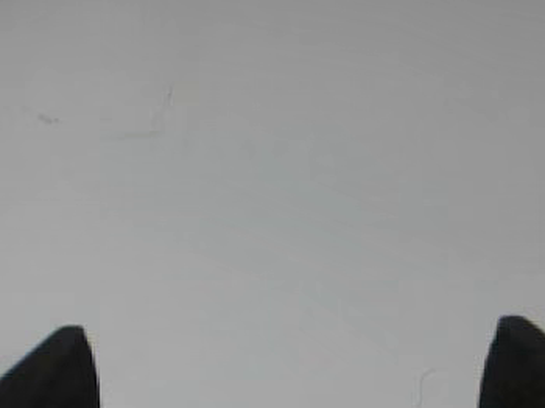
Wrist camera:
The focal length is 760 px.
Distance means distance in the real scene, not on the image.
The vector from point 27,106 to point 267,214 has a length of 16 centimeters.
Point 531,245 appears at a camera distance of 39 centimeters.
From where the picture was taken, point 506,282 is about 38 centimeters away.
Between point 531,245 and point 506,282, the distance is 3 centimeters.
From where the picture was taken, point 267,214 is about 40 centimeters away.
